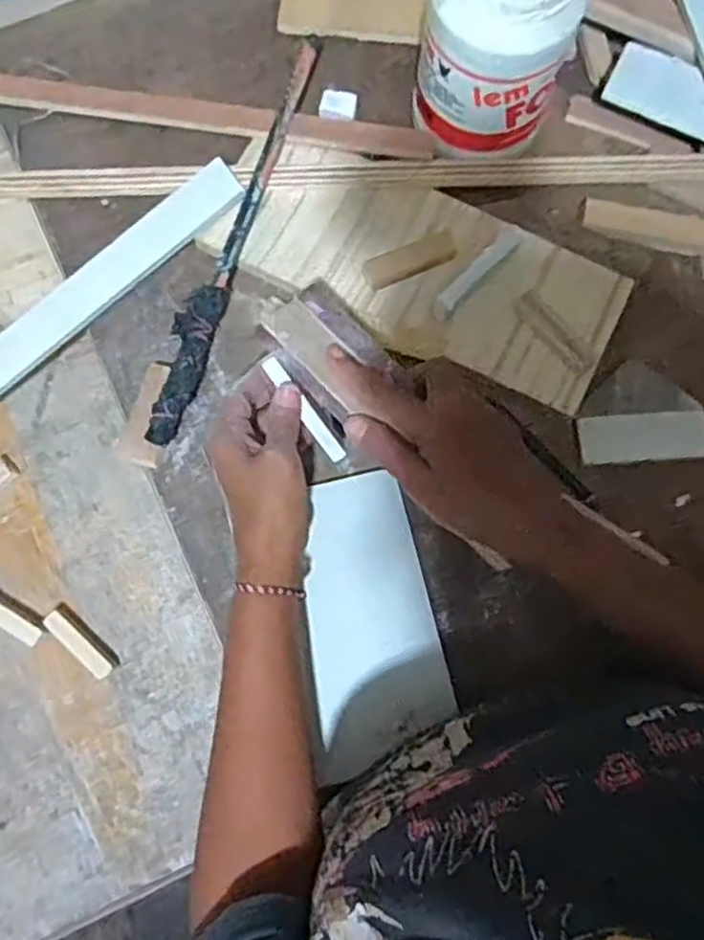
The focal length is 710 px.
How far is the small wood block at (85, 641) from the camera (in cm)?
51.3
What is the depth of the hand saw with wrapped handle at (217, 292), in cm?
50.4
